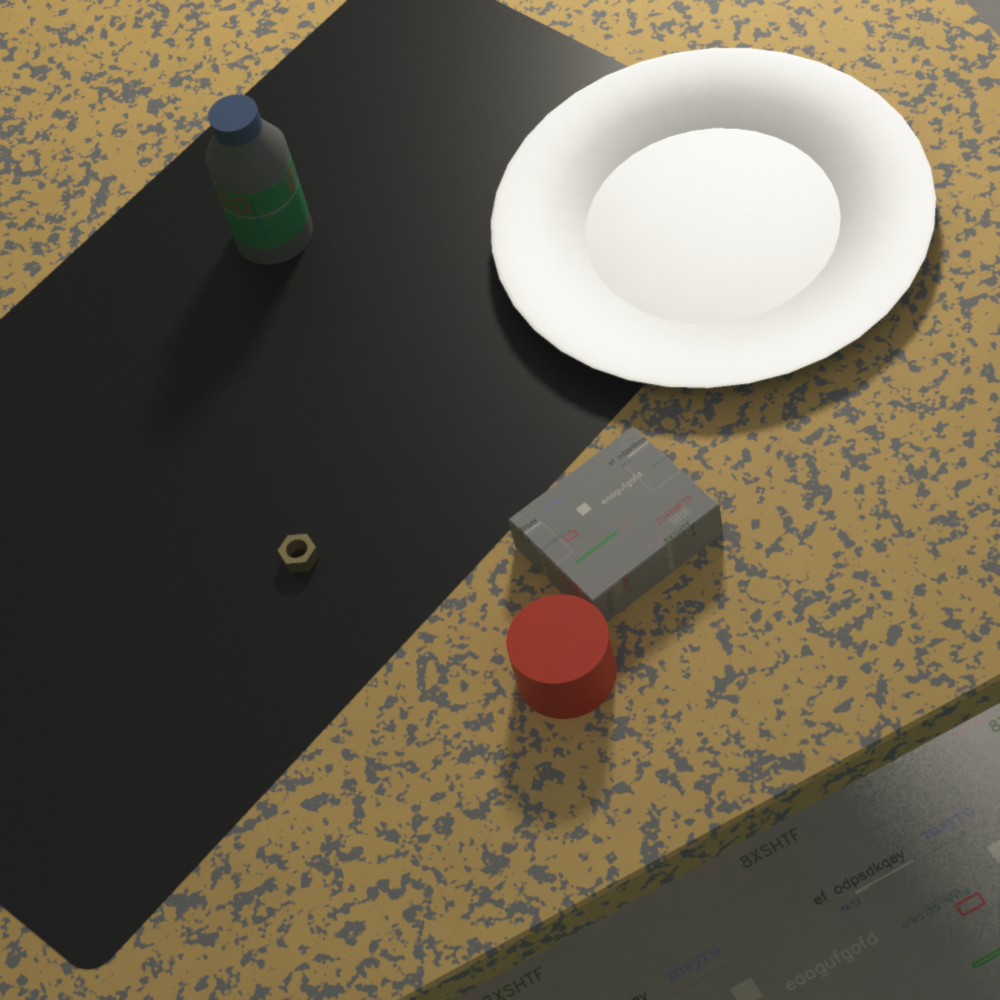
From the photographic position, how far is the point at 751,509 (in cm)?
136.0

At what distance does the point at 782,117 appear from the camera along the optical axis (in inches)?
59.49

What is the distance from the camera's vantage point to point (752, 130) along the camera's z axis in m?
1.514

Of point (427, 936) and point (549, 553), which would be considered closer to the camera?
point (427, 936)

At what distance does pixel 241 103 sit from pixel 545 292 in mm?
213

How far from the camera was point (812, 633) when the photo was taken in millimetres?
1309

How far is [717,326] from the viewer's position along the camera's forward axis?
1.430 meters

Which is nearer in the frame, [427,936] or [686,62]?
[427,936]

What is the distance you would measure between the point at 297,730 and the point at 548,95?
1.565ft

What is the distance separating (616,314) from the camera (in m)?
1.443

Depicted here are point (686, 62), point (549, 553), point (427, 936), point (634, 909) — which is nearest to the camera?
point (427, 936)

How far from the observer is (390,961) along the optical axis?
1238 millimetres

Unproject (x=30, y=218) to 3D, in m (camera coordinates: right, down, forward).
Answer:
(-0.305, -0.183, 1.570)

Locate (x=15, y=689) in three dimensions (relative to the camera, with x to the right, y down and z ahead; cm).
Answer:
(-27.3, 10.7, 136.5)

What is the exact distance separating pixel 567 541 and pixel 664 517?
55 mm

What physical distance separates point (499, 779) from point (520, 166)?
42.1 centimetres

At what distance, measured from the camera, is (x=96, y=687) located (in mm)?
1358

